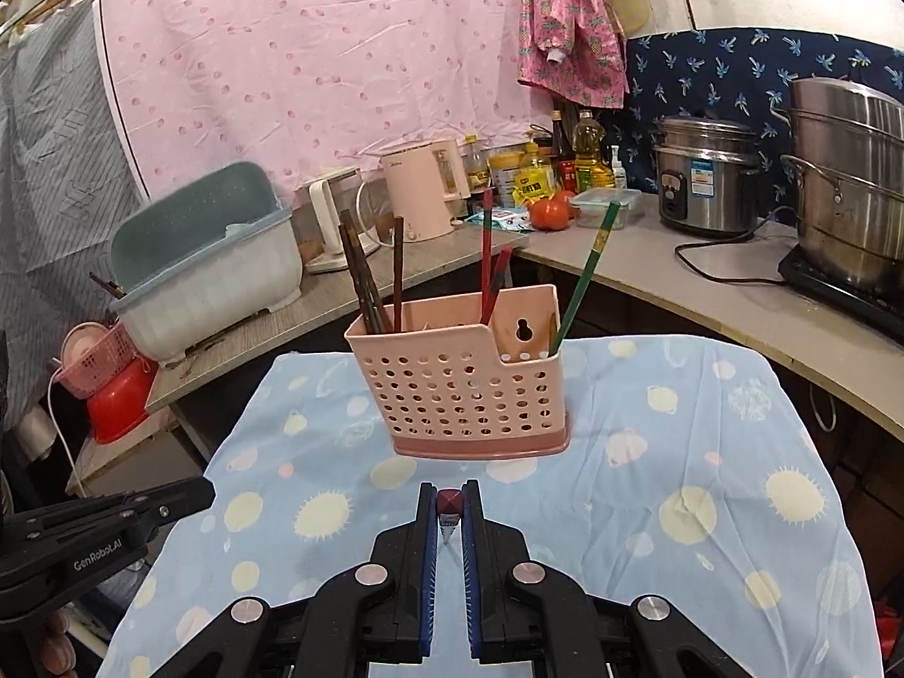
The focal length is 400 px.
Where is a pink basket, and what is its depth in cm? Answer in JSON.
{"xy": [460, 387], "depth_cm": 34.8}
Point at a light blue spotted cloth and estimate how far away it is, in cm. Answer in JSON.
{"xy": [691, 486], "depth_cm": 29.4}
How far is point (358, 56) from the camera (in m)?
0.721
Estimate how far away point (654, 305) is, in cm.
56.3
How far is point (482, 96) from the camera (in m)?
0.946
